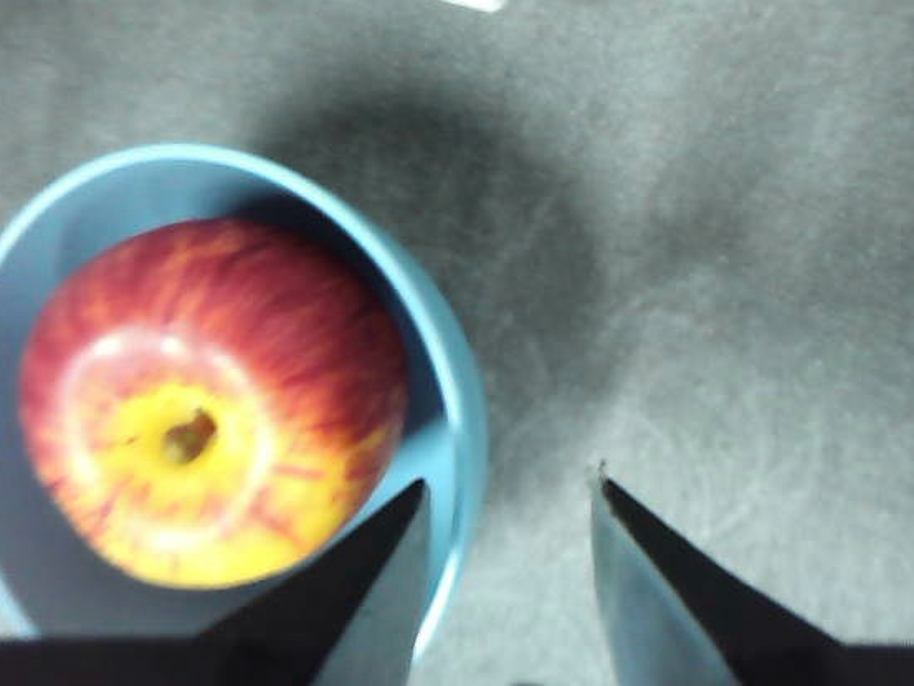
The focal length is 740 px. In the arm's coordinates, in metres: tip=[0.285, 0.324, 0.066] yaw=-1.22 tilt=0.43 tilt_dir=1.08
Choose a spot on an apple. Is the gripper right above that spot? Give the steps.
Apple: at (209, 407)
Spot straight below the gripper: (576, 448)
Error right in the image ≈ -0.055 m
Error up in the image ≈ 0.015 m
Image right, in the arm's axes = (cos(yaw), sin(yaw)) = (cos(-1.22), sin(-1.22)) = (0.344, -0.939)
Image up, in the arm's axes = (-sin(yaw), cos(yaw)) = (0.939, 0.344)
Move = error right × image right + error up × image up = -0.055 × (0.344, -0.939) + 0.015 × (0.939, 0.344) = (-0.005, 0.057) m
New position = tip + move = (0.285, 0.324) + (-0.005, 0.057) = (0.280, 0.381) m
Length of the move = √((-0.005)² + 0.057²) = 0.057 m
Lined up (within 0.02 m)? 0.057 ≥ 0.02, so no
